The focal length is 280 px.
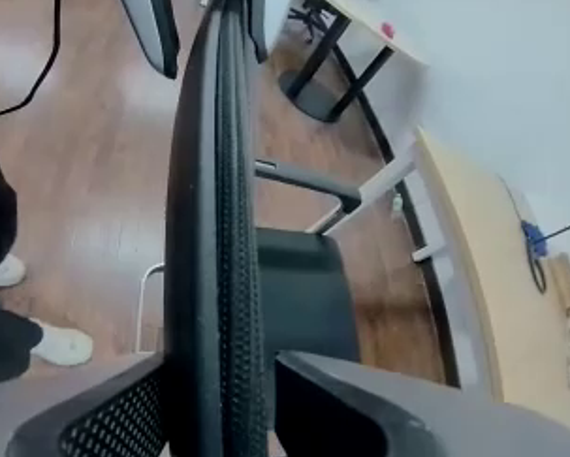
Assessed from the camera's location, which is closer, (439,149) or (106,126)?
(439,149)

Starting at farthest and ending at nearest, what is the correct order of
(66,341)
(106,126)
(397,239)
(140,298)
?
(397,239) → (106,126) → (140,298) → (66,341)

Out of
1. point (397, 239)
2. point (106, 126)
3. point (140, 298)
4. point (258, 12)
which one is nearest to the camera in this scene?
point (258, 12)

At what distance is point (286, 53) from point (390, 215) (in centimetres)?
163.7

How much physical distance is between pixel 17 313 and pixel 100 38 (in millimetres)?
1617

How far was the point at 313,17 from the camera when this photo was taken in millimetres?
2736

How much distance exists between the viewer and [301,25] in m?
2.801

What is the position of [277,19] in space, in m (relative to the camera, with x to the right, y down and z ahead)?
(0.000, -0.118, 0.139)

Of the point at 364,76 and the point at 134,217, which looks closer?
the point at 134,217

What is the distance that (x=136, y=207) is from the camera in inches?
40.54

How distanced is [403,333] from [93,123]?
6.416 feet

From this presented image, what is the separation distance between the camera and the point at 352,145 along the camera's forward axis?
6.768 ft

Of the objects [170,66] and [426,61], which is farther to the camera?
[426,61]

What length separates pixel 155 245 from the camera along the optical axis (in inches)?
39.93

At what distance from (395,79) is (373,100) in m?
0.280

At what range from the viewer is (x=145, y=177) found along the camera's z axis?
1.103 meters

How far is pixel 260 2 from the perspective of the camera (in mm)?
130

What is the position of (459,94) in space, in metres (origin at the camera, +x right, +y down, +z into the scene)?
(1.189, -0.855, 1.682)

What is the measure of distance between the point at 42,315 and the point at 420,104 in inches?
99.43

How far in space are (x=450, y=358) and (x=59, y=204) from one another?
7.325 ft

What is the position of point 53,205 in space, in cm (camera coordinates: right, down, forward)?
(-86.9, -8.0, 84.7)

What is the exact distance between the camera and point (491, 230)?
798 millimetres

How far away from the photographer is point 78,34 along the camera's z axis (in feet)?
3.963
